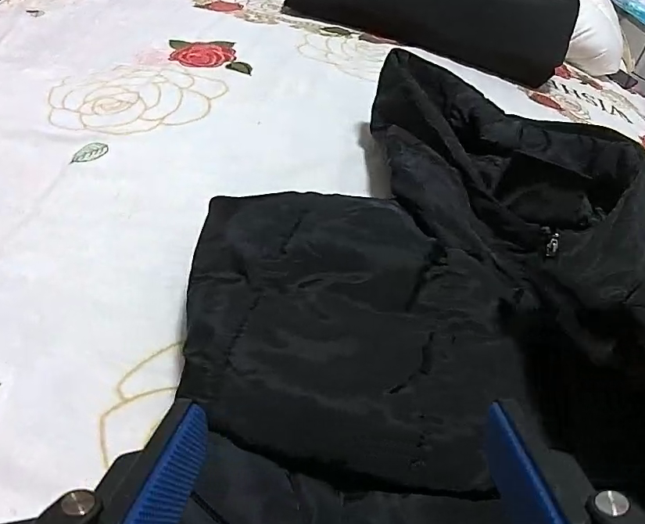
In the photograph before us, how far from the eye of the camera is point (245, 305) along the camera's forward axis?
0.763ft

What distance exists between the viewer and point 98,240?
31.4 centimetres

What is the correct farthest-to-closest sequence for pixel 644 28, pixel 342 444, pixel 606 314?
1. pixel 644 28
2. pixel 606 314
3. pixel 342 444

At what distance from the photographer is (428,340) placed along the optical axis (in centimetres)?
24.5

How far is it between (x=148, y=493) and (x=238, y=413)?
0.422 ft

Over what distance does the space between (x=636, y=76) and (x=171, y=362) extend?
5.188 ft

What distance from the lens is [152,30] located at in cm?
60.0

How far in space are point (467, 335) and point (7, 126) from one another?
17.61 inches

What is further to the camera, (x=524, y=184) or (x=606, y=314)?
(x=524, y=184)

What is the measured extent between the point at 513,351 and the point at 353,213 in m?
0.122

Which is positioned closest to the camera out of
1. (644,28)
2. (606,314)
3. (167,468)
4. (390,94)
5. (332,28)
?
(167,468)

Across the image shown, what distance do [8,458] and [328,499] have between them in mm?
163

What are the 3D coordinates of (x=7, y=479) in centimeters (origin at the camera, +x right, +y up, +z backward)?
(-15.8, -10.6, -18.3)

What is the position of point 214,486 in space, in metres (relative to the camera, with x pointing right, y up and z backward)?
(-0.045, -0.091, -0.177)

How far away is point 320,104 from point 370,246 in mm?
314

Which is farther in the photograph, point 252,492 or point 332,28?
point 332,28

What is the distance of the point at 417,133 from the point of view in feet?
1.353

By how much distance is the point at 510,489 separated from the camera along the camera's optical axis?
0.089m

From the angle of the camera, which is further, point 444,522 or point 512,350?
point 512,350

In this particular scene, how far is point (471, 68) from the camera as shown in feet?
2.504

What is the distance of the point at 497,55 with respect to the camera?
2.468ft

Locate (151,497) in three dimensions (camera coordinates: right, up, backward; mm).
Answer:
(-32, -43, -77)

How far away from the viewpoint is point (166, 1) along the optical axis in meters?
0.699
